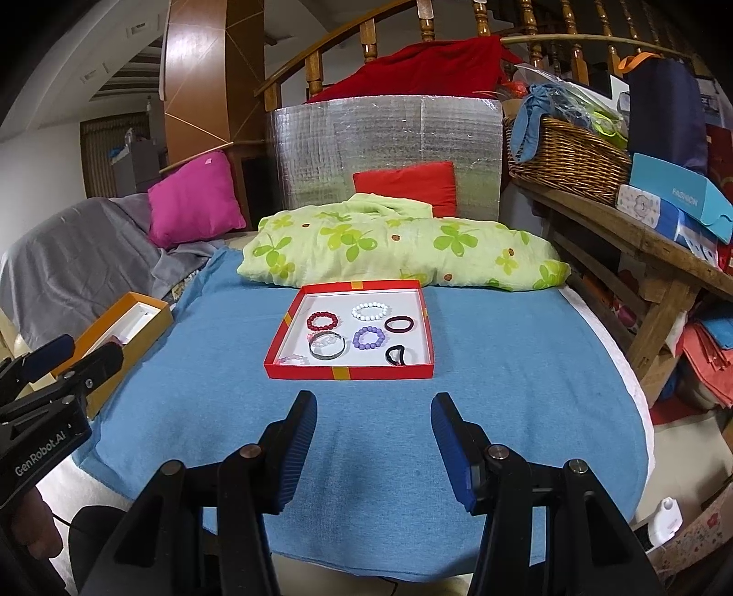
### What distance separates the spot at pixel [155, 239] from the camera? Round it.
75 cm

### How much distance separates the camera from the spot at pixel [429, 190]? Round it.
100 cm

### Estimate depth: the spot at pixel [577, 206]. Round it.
53 cm

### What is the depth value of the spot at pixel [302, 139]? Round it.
100 cm

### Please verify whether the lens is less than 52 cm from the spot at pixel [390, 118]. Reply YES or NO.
NO

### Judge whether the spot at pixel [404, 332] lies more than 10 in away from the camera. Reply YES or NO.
YES

